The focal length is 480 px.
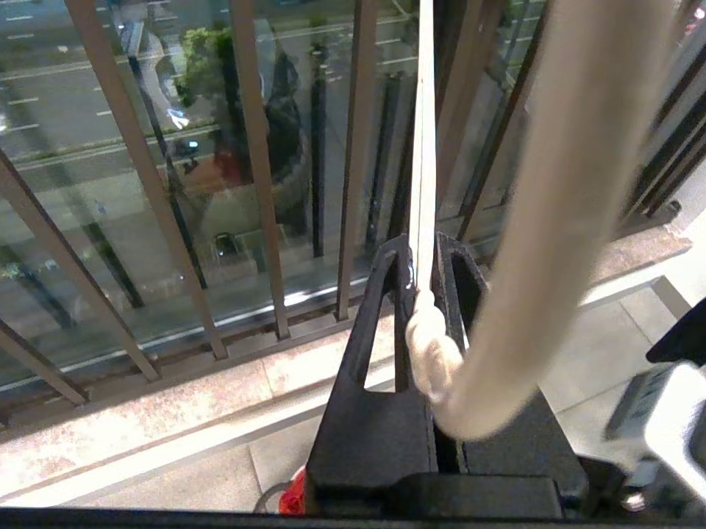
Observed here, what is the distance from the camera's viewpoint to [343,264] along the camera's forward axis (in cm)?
92.5

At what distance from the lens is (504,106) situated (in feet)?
2.464

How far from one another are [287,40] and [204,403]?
736mm

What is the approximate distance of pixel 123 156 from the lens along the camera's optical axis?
23.07 inches

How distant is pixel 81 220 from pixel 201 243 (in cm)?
17.3

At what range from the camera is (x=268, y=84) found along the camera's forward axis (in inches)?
22.76

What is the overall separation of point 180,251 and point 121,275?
0.339ft

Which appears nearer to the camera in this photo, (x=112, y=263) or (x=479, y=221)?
(x=112, y=263)

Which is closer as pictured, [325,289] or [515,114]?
[515,114]

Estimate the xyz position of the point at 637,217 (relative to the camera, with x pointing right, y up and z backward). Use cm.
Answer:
(79.1, 13.2, -128.8)

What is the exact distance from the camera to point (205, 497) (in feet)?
3.611

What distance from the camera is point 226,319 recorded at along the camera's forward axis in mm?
977

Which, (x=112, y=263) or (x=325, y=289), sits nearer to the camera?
(x=112, y=263)

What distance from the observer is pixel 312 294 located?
1.047 metres

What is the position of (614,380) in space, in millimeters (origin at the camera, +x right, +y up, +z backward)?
(770, -341, -1364)

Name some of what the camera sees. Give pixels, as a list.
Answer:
- hanger (424, 146)

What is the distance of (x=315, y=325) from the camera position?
41.45 inches

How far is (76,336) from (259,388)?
0.356 metres
